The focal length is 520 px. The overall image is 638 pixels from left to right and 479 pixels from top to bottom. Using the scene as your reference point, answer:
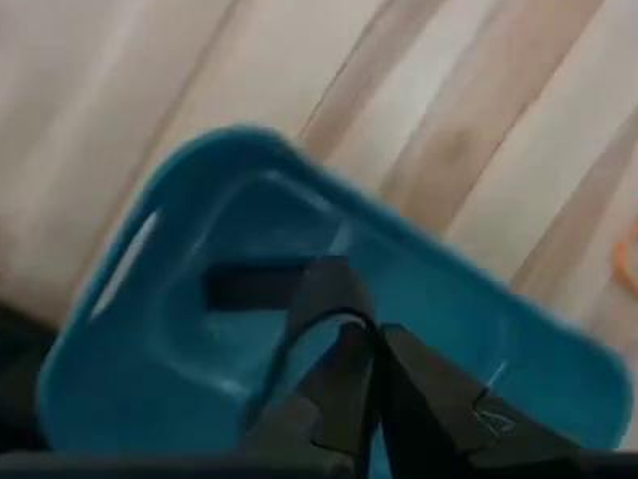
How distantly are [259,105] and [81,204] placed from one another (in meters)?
0.096

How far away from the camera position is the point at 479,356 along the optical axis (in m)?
0.270

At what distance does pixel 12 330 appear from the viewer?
0.238m

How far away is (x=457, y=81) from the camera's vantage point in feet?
0.801

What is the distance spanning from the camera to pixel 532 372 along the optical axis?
0.247 meters

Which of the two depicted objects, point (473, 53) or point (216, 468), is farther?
point (473, 53)

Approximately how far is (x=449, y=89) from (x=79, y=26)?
0.549 feet

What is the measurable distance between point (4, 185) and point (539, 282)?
267 mm

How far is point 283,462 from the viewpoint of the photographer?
35mm

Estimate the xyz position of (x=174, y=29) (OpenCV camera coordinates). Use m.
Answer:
(-0.063, -0.092, 0.232)

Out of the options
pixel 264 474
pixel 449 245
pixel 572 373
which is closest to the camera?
pixel 264 474

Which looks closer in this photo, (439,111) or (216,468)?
(216,468)

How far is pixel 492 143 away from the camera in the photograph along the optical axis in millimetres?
252

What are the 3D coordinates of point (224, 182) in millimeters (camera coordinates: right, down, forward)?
(-43, -26, 238)

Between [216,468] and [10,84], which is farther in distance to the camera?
[10,84]

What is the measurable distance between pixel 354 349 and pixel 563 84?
21.4 centimetres

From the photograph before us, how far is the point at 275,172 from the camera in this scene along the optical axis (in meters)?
0.240

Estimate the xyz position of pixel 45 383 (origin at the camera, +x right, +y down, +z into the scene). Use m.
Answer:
(-0.113, 0.060, 0.215)

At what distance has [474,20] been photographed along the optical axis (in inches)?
9.38

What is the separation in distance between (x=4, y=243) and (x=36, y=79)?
0.079m

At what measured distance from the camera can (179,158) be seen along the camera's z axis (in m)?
0.165

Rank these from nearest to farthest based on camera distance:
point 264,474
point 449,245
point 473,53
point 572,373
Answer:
point 264,474, point 572,373, point 473,53, point 449,245

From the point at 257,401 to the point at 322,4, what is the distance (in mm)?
192
